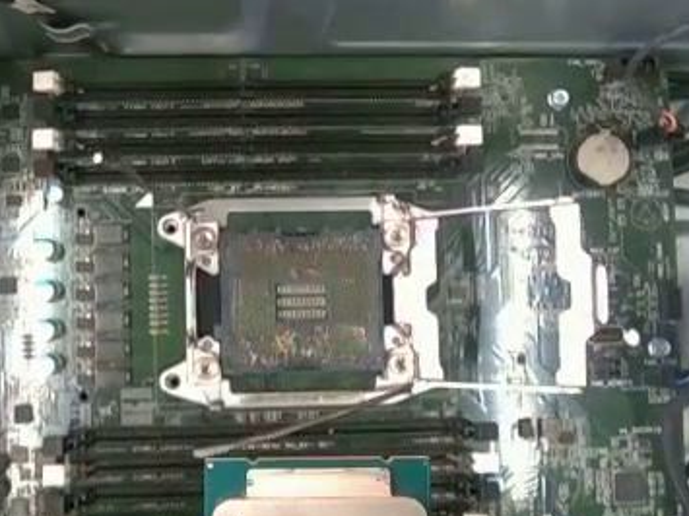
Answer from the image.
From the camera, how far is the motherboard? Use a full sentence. The z-distance from the camera to the motherboard is 276 mm.
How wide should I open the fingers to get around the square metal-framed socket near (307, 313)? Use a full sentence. The span of the square metal-framed socket near (307, 313) from edge to edge is 86 mm.
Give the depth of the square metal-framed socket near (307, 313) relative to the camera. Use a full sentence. Seen from the camera, the square metal-framed socket near (307, 313) lies at a depth of 280 mm.
